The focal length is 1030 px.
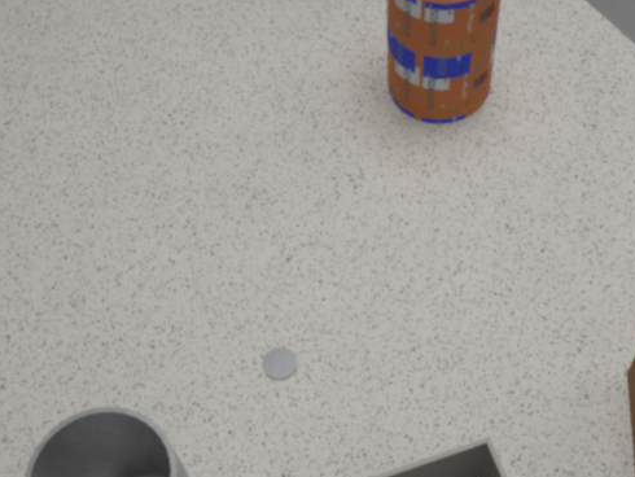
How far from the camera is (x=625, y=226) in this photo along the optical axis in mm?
696

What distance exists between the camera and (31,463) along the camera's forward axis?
0.523 m

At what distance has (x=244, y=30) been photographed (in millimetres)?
811

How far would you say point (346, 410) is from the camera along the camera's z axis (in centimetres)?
64.0

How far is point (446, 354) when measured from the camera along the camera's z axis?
25.80 inches

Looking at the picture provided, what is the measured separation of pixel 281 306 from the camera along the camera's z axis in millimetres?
682

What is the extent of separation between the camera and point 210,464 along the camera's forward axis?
628 mm
